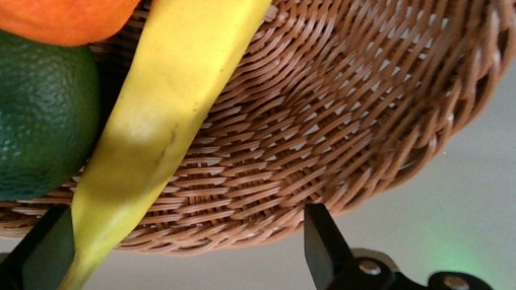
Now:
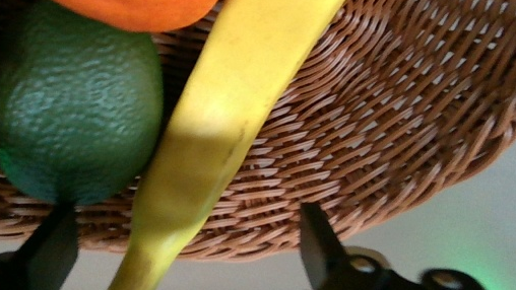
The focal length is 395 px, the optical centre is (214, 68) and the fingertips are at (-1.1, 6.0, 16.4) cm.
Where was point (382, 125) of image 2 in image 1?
[323, 129]
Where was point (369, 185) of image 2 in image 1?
[306, 187]
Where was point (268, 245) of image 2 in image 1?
[208, 241]
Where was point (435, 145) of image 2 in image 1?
[368, 151]
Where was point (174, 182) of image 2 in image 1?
[107, 182]
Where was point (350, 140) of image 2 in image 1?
[294, 142]
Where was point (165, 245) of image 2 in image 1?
[97, 241]
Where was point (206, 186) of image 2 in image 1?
[139, 186]
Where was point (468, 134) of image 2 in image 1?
[398, 142]
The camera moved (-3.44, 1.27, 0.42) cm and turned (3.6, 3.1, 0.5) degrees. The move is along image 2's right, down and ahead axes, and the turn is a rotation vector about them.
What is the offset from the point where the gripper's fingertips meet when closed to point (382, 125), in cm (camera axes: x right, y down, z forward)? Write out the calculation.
In image 1: (323, 129)
Lens distortion: small
Corrected for the turn = (323, 129) rotated by (-3.6, -3.1, -0.5) degrees = (302, 153)
Parallax in x = 302 - 382 = -80 px
Pixels from centre = 302 - 214 = 88 px
Depth = (focal length * move right - pixels from centre * move ahead) / parallax = (395 * (-3.44) - 88 * 0.42) / (-80) = (-1358.8 - 36.96) / (-80) = -1395.76 / (-80) = 17.4 cm
Right of the camera = (x - centre x) * depth / focal length = (382 - 214) * 17.4 / 395 = 7.4 cm
Down from the camera = (y - centre y) * depth / focal length = (125 - 68) * 17.4 / 395 = 2.5 cm
From the fingertips = (right, down, depth) - fingertips = (7.4, 2.5, 17.4) - (-1.1, 6.0, 16.4) = (8.5, -3.5, 1.0) cm
Between the fingers? no
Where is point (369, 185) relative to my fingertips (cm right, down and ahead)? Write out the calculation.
In image 1: (306, 187)
Lens distortion: small
Corrected for the turn = (306, 187) rotated by (-3.6, -3.1, -0.5) degrees = (287, 212)
Parallax in x = 287 - 369 = -82 px
Pixels from centre = 287 - 214 = 73 px
Depth = (focal length * move right - pixels from centre * move ahead) / parallax = (395 * (-3.44) - 73 * 0.42) / (-82) = (-1358.8 - 30.66) / (-82) = -1389.46 / (-82) = 16.9 cm
Right of the camera = (x - centre x) * depth / focal length = (369 - 214) * 16.9 / 395 = 6.6 cm
Down from the camera = (y - centre y) * depth / focal length = (185 - 68) * 16.9 / 395 = 5.0 cm
From the fingertips = (right, down, depth) - fingertips = (6.6, 5.0, 16.9) - (-1.1, 6.0, 16.4) = (7.7, -1.0, 0.5) cm
Between the fingers? no
